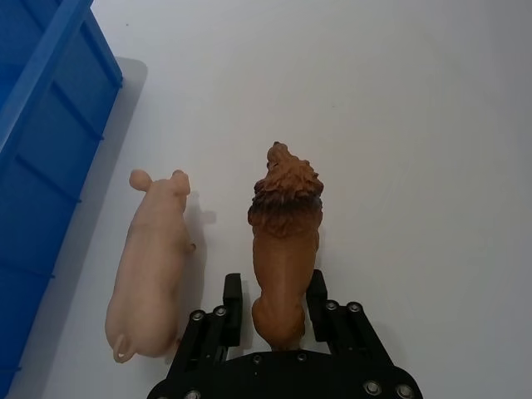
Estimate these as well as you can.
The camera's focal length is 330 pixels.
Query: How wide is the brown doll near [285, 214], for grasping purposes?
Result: 2.9 cm
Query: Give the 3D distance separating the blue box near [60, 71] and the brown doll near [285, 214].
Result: 14.4 cm
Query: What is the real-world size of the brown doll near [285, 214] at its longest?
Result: 8.4 cm
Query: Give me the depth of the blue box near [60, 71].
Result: 17.4 cm
